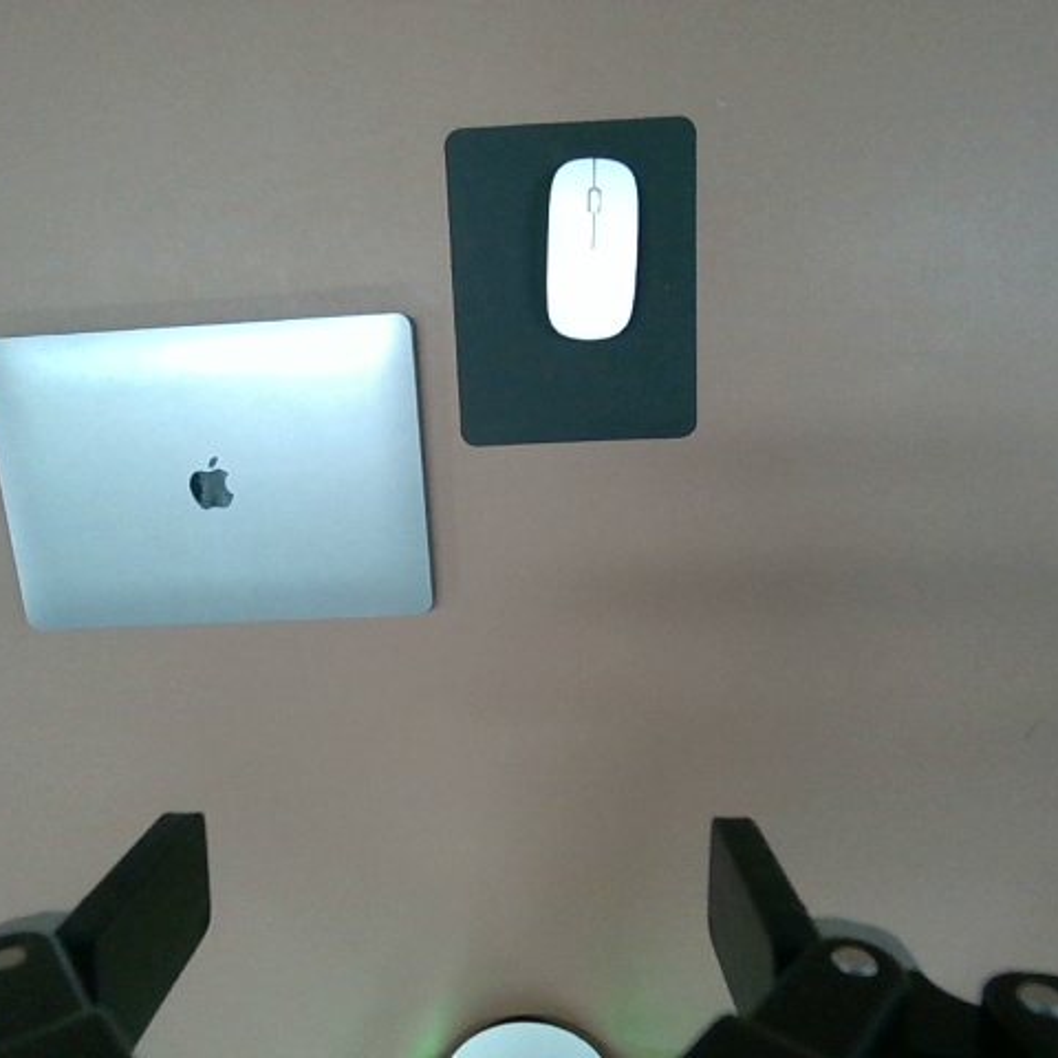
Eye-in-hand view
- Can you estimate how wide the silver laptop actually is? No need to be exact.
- 21 cm
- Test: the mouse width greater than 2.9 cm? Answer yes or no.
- yes
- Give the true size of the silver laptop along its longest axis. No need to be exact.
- 31 cm
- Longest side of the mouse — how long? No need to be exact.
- 11 cm
